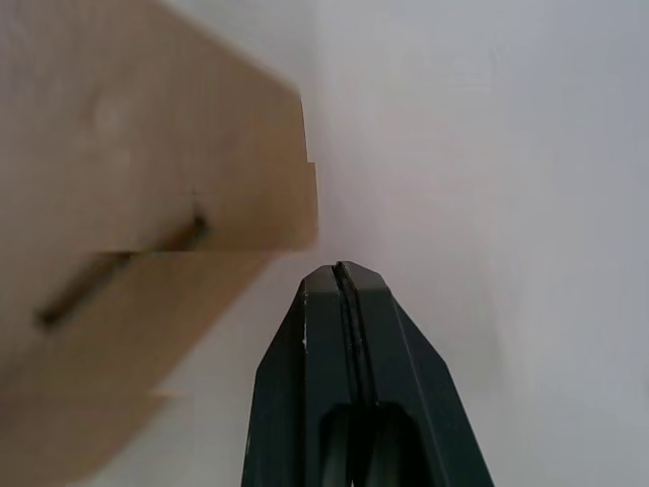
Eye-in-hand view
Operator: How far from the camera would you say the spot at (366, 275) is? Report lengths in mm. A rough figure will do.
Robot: 81 millimeters
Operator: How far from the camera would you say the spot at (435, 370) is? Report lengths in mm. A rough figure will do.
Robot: 63 millimeters
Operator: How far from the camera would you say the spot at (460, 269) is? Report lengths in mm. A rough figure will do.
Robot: 123 millimeters
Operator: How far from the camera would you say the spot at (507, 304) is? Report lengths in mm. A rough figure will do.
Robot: 121 millimeters
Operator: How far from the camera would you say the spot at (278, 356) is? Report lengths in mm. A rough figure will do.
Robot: 65 millimeters
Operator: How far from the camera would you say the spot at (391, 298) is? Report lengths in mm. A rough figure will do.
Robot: 72 millimeters
